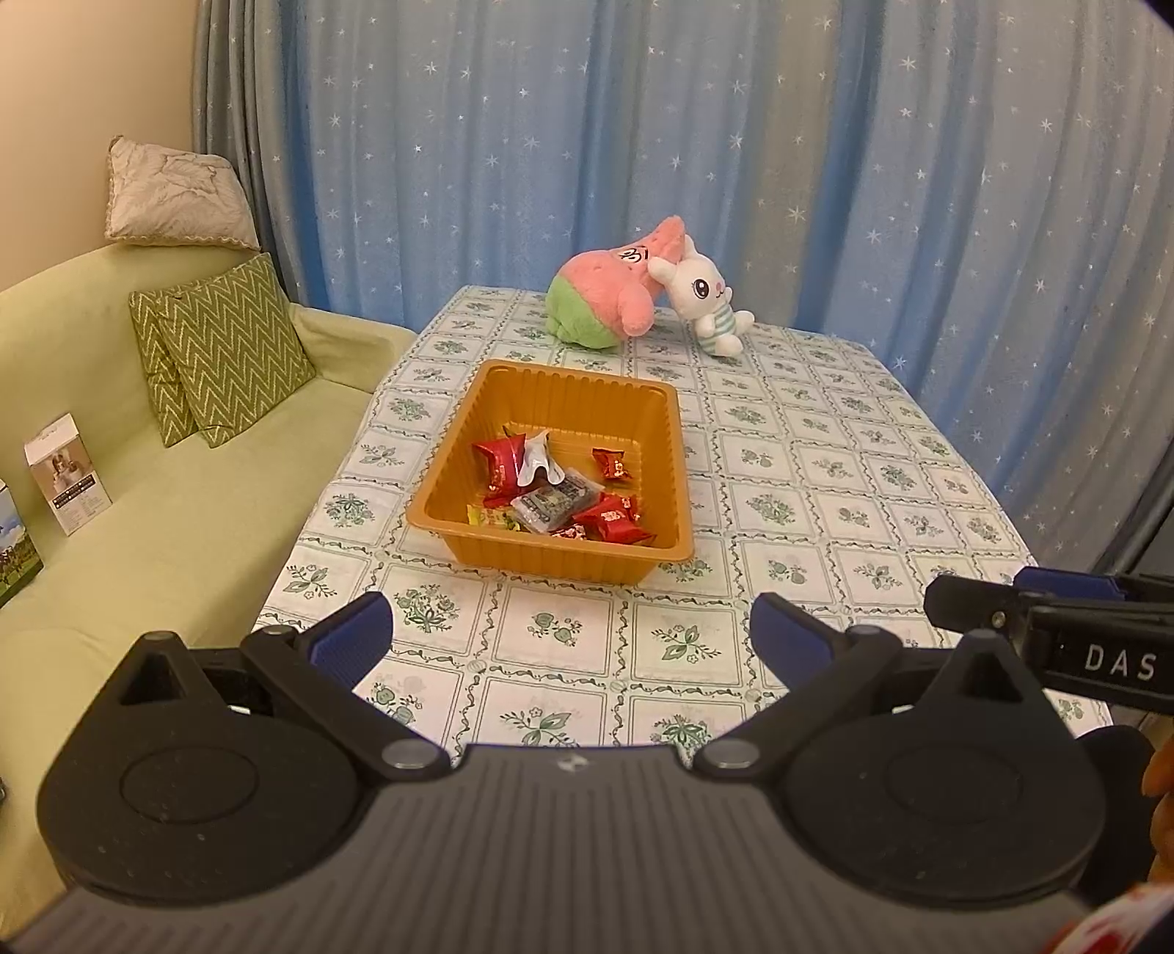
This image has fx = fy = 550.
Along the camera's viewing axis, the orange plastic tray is 23.8 inches out.
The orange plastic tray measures 8.4 inches across.
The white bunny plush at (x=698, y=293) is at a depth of 29.7 inches.
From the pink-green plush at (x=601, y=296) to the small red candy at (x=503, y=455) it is 13.1 inches.
